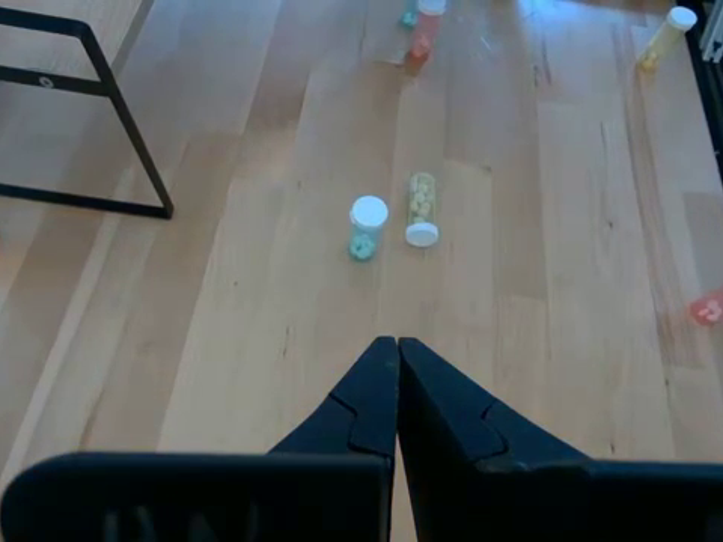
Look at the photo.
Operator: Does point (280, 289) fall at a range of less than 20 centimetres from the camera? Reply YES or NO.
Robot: NO
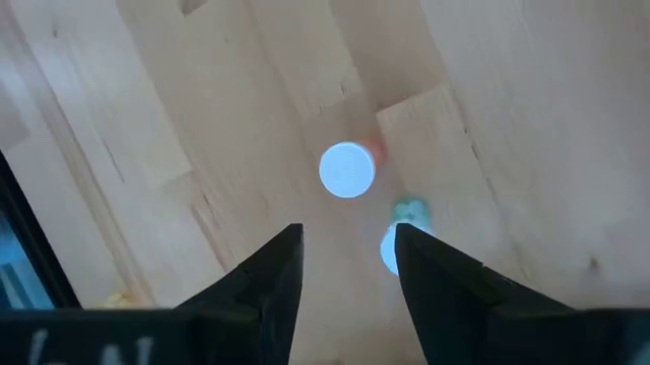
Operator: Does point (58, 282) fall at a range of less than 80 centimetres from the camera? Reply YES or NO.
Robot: YES
